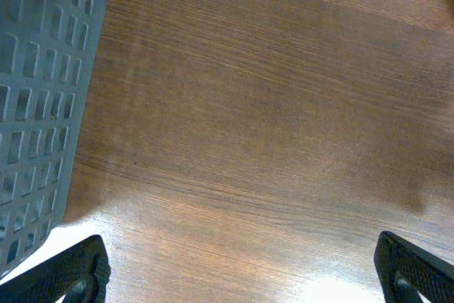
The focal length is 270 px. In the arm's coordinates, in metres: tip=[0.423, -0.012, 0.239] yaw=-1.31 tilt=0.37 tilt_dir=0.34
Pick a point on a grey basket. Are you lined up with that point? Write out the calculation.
Grey basket: at (35, 34)
Where the gripper would land: (249, 161)
Offset right in the image ~ -0.174 m
Offset up in the image ~ 0.117 m
Image right, in the arm's axes = (cos(yaw), sin(yaw)) = (cos(-1.31), sin(-1.31)) = (0.258, -0.966)
Image up, in the arm's axes = (-sin(yaw), cos(yaw)) = (0.966, 0.258)
Move = offset right * image right + offset up * image up = -0.174 * (0.258, -0.966) + 0.117 * (0.966, 0.258) = (0.068, 0.198) m
Goal = tip + move = (0.423, -0.012) + (0.068, 0.198) = (0.491, 0.186) m
Distance to move = sqrt(0.068**2 + 0.198**2) = 0.209 m
Lined up (within 0.02 m)? 0.209 >= 0.02, so no
